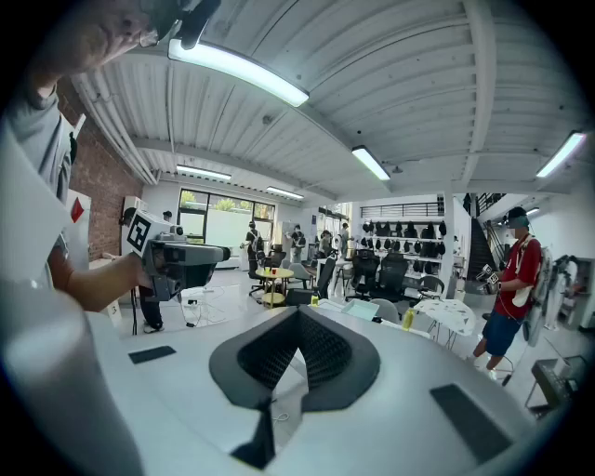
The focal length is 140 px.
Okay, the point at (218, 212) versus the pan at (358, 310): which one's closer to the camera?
It looks like the pan at (358, 310) is nearer.
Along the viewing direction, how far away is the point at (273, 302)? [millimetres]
1980 millimetres, roughly.
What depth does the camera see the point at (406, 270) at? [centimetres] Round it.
214 centimetres from the camera.
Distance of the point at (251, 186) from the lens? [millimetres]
Estimated at 4465 millimetres.
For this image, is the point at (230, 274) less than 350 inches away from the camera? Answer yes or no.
Yes.
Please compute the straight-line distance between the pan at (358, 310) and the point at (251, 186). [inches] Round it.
The distance is about 186 inches.
